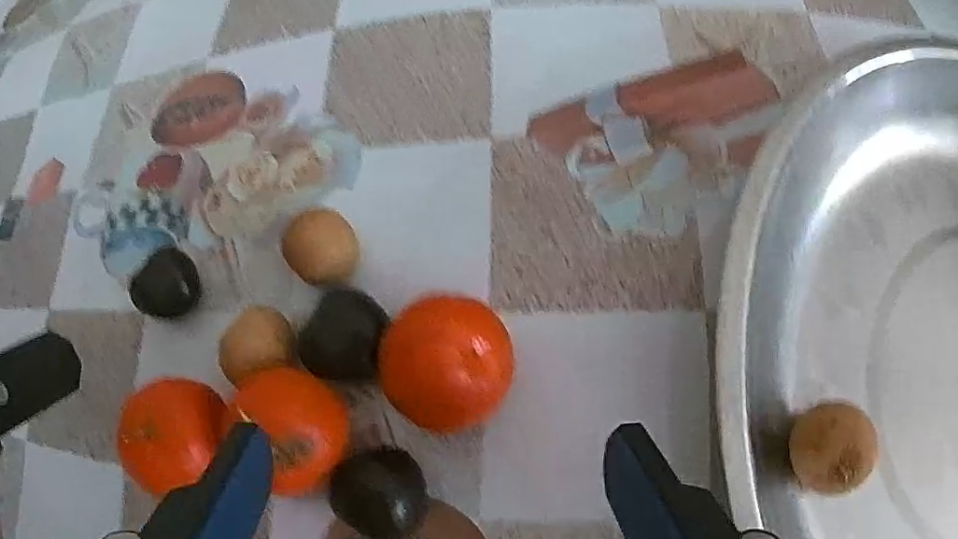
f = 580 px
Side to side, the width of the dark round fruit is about 27mm.
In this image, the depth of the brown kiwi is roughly 116mm.
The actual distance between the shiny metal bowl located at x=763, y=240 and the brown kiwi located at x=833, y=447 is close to 58mm.
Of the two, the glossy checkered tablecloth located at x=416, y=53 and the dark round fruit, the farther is the glossy checkered tablecloth.
